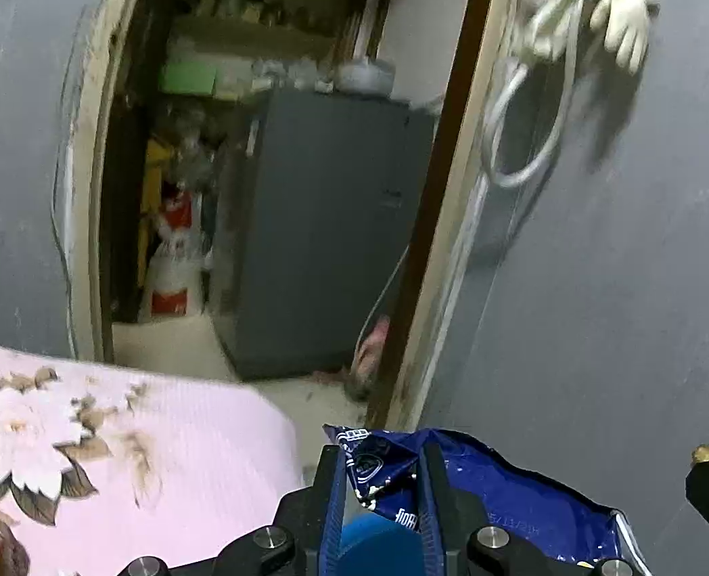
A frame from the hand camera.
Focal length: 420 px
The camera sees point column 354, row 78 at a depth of 114.1 centimetres.
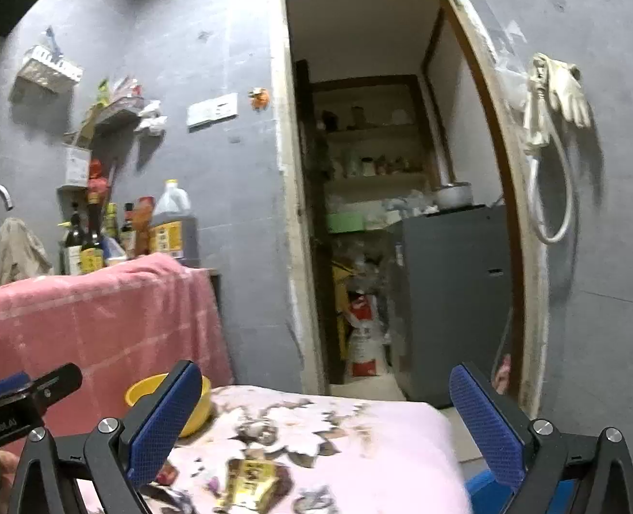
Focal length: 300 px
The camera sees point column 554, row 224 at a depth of 67.2 centimetres.
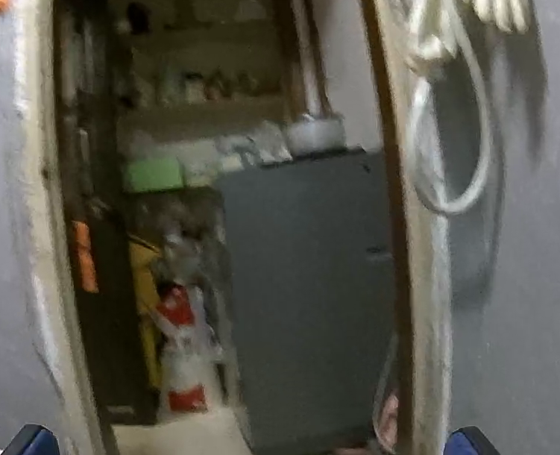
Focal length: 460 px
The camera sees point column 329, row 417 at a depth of 120.9 centimetres.
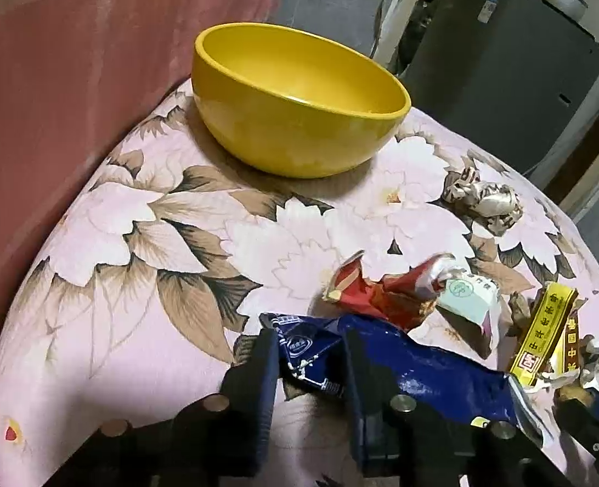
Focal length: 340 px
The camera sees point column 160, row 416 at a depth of 9.2 centimetres.
